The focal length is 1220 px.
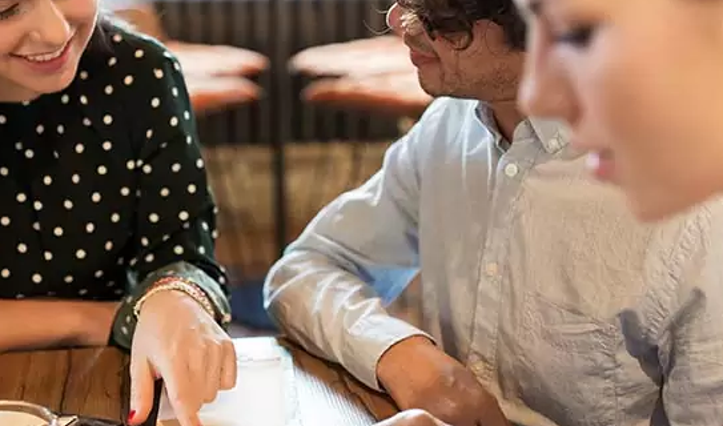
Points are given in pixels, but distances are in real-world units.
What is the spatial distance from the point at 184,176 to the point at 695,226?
71 cm

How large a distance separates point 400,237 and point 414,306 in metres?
0.12

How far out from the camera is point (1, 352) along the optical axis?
142cm

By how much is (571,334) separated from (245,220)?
3169 millimetres

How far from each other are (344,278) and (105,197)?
353mm

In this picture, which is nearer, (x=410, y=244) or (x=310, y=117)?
(x=410, y=244)

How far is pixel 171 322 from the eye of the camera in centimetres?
134

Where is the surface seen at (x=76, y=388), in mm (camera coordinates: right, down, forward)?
(-308, 189, 1318)

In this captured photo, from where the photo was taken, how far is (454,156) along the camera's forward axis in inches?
58.6

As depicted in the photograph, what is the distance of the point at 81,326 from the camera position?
1.46 metres

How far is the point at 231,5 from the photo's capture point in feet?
13.6

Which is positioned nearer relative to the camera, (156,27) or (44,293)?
(44,293)

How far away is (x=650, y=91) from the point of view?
62 cm

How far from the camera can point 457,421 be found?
4.18ft

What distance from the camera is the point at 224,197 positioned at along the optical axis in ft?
14.5

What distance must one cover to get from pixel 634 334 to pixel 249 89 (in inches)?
94.4

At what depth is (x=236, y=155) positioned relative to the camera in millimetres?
4398

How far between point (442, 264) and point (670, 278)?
1.07 ft

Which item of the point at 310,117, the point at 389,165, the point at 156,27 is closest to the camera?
the point at 389,165

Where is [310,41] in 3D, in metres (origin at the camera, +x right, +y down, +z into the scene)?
(-0.18, -0.59, 4.21)

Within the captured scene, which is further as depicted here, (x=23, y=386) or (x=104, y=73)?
(x=104, y=73)

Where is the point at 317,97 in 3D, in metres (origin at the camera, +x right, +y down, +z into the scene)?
(-0.13, -0.33, 3.49)

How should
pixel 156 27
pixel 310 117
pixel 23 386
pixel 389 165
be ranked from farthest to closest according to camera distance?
pixel 310 117, pixel 156 27, pixel 389 165, pixel 23 386
